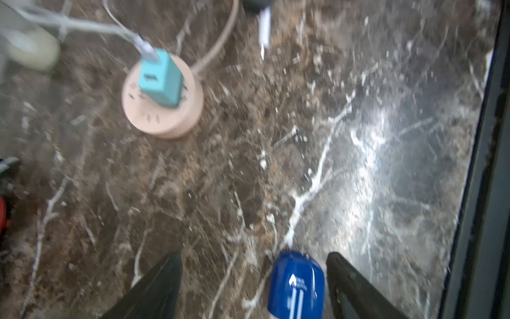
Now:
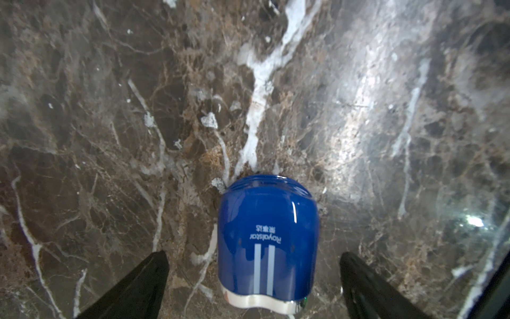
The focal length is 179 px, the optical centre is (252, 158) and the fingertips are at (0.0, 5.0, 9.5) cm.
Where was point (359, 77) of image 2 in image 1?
[343, 211]
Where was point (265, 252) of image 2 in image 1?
[298, 294]
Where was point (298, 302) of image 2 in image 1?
out of view
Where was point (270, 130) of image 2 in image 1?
[300, 228]
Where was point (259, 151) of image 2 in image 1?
[294, 238]
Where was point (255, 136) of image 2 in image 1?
[293, 230]
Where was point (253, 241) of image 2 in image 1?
[292, 287]
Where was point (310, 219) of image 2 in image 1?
[321, 280]
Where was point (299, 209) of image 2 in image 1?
[316, 273]
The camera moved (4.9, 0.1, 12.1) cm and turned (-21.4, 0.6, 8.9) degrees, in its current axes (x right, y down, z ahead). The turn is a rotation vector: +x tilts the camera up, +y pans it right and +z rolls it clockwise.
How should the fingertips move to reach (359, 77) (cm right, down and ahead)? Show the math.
In image 1: (343, 211)
Lens distortion: small, but non-square pixels can throw off triangulation
Depth: about 9.4 cm
Right of the camera: about 5.6 cm
Down from the camera: about -4.0 cm
From the fingertips = (right, down, depth) - fingertips = (5.6, -4.0, 9.4) - (0.0, 5.0, 9.5) = (5.6, -9.0, -0.1) cm
Between the fingers? no
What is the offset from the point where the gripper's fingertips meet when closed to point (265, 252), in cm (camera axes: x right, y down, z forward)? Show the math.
In image 1: (298, 294)
Lens distortion: small, but non-square pixels can throw off triangulation
Depth: about 8.8 cm
Right of the camera: about 0.6 cm
Down from the camera: about 4.3 cm
From the fingertips = (right, down, depth) - fingertips = (0.6, 4.3, 8.8) - (0.0, 5.0, 9.5) = (0.6, -0.7, -0.7) cm
Between the fingers? yes
